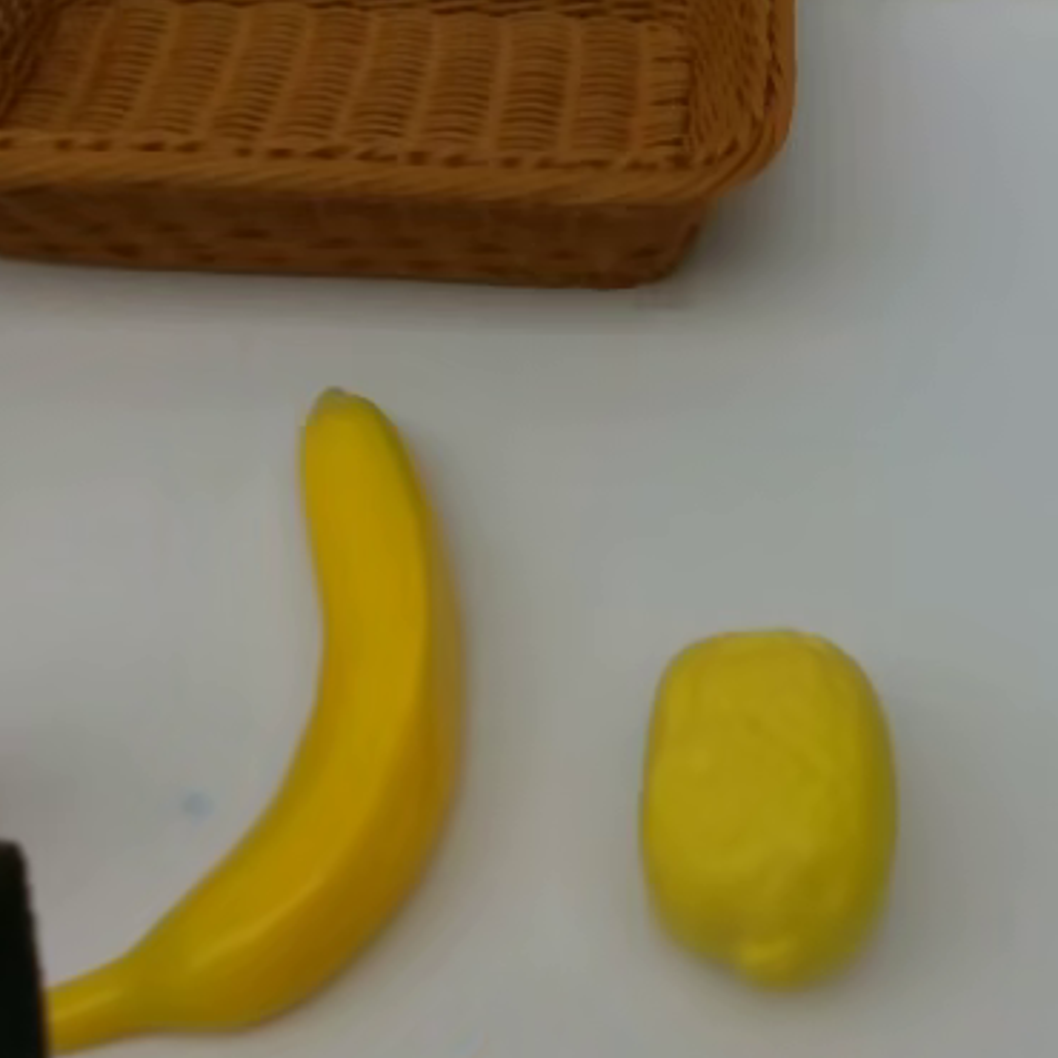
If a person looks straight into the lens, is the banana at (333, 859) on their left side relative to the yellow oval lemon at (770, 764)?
No.
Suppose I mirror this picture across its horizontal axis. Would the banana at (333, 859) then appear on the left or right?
Left.
